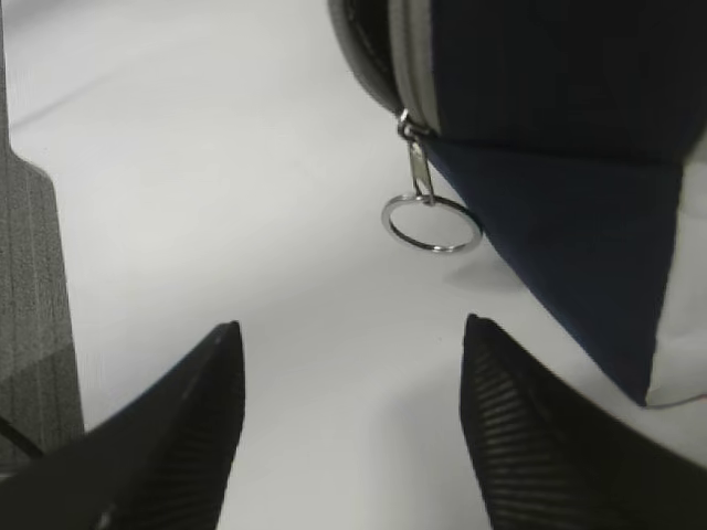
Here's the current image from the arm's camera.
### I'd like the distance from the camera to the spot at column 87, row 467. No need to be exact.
Around 7 centimetres.

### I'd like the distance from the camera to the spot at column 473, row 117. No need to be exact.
Around 12 centimetres.

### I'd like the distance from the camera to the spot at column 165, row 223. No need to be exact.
Around 27 centimetres.

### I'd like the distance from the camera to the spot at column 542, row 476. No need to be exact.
Around 8 centimetres.

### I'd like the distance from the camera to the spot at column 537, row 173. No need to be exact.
Around 13 centimetres.

